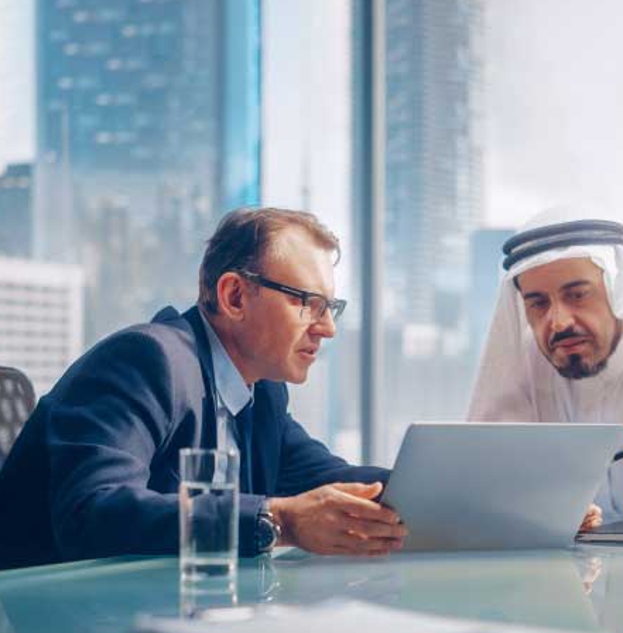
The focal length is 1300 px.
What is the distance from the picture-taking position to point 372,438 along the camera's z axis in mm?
3919

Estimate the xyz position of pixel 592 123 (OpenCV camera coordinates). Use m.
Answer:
(0.77, -0.53, 3.62)

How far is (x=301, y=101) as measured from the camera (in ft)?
13.2

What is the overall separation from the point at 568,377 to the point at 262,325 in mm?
787

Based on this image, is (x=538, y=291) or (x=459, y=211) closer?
(x=538, y=291)

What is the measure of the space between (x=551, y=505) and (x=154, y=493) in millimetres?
540

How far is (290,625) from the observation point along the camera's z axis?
106 cm

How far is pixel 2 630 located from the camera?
3.43 feet

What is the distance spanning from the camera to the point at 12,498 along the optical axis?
2043 mm

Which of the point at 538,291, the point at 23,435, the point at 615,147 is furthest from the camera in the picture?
the point at 615,147

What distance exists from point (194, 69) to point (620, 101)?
53.2 inches

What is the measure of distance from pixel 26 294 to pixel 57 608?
301 centimetres

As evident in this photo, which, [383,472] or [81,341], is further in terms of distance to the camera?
[81,341]

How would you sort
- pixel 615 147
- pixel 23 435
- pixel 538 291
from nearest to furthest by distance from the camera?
pixel 23 435 < pixel 538 291 < pixel 615 147

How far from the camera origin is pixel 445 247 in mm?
3913

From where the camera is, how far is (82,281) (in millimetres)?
4107

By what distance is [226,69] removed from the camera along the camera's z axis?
4152 millimetres

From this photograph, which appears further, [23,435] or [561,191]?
[561,191]

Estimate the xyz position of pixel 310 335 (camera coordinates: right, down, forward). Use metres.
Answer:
(0.00, 0.03, 2.27)

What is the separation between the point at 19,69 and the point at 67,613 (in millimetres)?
3230

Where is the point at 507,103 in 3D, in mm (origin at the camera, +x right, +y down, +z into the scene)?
(564, -610, 3778)

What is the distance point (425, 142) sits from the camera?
3.94 m

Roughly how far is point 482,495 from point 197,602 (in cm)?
61
